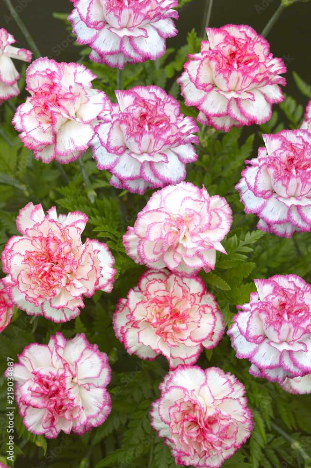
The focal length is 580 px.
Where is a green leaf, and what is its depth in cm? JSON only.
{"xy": [215, 281], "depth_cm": 35.3}
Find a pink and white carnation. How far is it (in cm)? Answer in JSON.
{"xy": [169, 318], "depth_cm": 34.1}
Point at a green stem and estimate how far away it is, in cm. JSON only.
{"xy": [87, 181], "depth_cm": 39.2}
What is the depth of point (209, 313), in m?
0.343
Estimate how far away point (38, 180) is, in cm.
45.9
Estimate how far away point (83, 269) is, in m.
0.337
